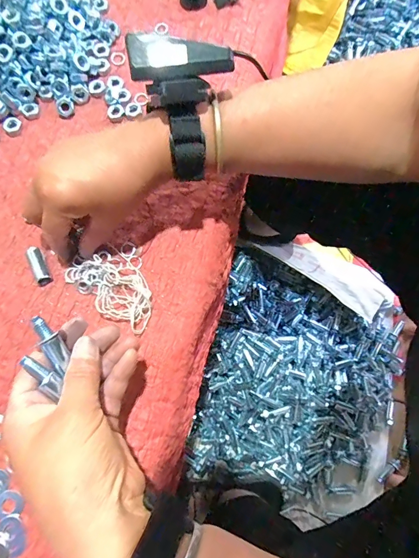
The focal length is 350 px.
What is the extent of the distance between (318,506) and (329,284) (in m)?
0.425

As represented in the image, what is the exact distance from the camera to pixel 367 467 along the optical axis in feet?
2.226

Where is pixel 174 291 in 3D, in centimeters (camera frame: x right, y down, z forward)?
(-3.1, 1.1, 32.1)

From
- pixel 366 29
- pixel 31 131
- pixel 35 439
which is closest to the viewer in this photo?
pixel 35 439

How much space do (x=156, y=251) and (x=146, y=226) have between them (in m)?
0.027

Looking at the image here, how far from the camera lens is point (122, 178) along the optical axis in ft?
0.847

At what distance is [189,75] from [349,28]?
0.840m

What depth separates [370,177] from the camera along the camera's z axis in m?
0.293

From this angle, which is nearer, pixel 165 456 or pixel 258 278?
pixel 165 456

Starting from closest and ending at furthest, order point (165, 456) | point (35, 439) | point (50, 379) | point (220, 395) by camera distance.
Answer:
point (35, 439)
point (50, 379)
point (165, 456)
point (220, 395)

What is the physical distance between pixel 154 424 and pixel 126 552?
0.387 ft

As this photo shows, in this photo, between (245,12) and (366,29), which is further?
(366,29)

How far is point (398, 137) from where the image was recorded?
263 mm

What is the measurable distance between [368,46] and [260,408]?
88.0 centimetres

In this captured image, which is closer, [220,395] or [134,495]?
[134,495]

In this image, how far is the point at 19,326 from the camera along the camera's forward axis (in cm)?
30.8

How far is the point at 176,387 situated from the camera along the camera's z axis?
12.02 inches

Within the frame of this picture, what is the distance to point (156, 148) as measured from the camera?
10.07 inches

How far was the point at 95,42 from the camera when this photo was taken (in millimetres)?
376

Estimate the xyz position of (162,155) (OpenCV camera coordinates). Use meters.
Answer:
(-0.034, -0.090, 0.258)

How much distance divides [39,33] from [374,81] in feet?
1.040

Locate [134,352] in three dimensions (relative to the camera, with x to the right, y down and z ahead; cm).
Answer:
(-5.2, 5.1, 24.6)

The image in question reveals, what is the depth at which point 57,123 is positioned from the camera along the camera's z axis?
0.363m
